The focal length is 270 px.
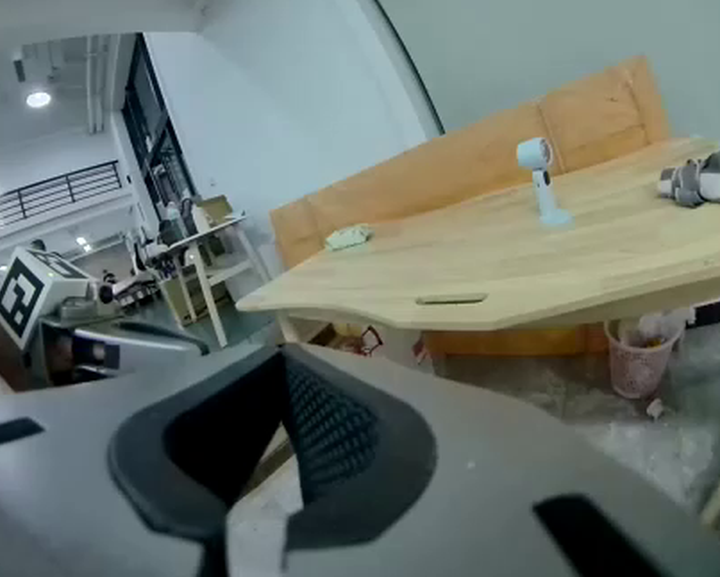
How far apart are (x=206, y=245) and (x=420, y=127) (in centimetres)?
230.6

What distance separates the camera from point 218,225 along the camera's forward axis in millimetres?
1614

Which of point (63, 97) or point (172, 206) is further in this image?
point (63, 97)

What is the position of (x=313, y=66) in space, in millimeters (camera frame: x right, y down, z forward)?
(-182, -1118, 1070)

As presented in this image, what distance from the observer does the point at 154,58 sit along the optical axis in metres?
1.713

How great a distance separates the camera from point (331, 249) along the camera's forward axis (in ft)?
3.590

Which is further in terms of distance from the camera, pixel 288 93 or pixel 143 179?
pixel 143 179

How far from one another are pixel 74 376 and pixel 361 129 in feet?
4.370

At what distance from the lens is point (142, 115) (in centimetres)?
315.8

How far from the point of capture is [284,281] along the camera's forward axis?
949 millimetres

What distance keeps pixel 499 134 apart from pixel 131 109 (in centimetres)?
628.5

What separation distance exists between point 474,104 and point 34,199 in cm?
729.6

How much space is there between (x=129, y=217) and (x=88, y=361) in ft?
21.533

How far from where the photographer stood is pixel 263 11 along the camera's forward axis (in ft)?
3.179

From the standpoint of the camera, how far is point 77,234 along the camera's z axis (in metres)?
3.593

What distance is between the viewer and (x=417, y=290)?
1.762 feet

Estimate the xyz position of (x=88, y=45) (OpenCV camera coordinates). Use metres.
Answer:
(-4.218, -3.736, 1.709)

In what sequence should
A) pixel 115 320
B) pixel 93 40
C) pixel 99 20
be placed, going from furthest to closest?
pixel 93 40 → pixel 99 20 → pixel 115 320

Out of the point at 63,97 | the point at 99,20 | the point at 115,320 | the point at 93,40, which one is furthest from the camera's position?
the point at 63,97

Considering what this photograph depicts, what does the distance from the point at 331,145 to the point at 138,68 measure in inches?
186.99

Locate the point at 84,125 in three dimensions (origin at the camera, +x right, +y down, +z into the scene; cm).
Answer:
(-609.6, -338.0, 326.9)

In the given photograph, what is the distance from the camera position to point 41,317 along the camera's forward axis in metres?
0.117
